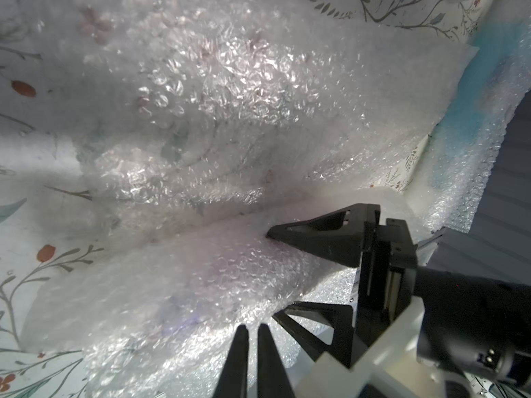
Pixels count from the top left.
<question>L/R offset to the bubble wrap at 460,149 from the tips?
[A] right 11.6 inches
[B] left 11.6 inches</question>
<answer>[A]</answer>
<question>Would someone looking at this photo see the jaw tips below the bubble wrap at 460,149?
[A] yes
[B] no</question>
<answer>[A]</answer>
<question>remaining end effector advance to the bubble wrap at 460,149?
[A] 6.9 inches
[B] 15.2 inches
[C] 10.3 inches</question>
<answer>[C]</answer>
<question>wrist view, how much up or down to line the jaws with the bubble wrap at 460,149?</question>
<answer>up 0.3 inches</answer>
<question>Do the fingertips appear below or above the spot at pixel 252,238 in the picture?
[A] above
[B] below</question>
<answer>[B]</answer>
